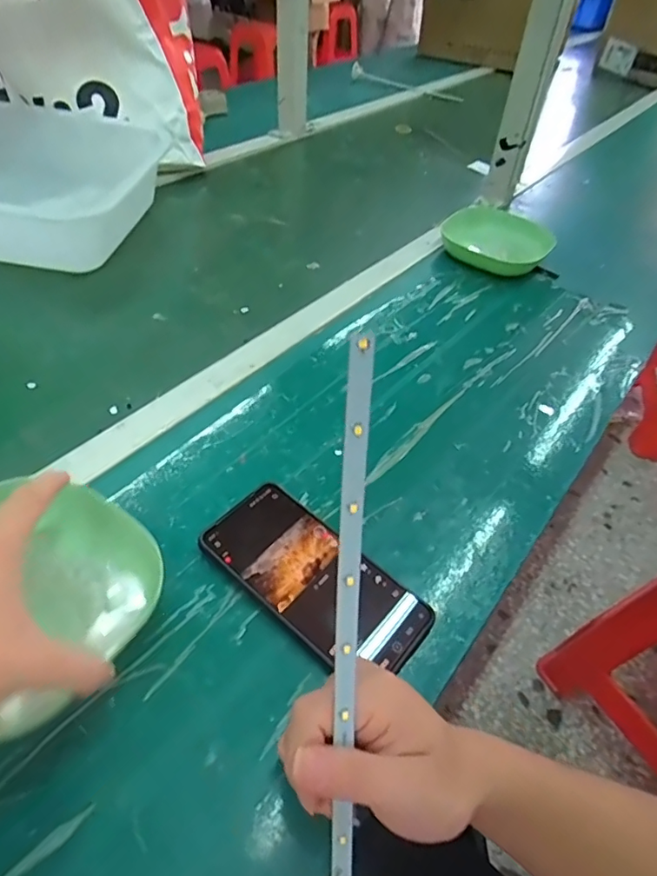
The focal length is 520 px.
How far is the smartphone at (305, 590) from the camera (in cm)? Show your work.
Edges: (223, 515), (407, 661)
Actual size across the view ≈ 16.6 cm
Size in pixels = √((407 - 223)² + (661 - 515)²) = 235 px
Depth = focal length × actual size / size in pixels = 520 × 16.6 / 235 = 36.7 cm
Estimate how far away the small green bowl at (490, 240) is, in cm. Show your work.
Edges: (443, 220), (544, 259)
Actual size across the view ≈ 14.9 cm
Size in pixels = √((544 - 443)² + (259 - 220)²) = 108 px
Depth = focal length × actual size / size in pixels = 520 × 14.9 / 108 = 71.7 cm
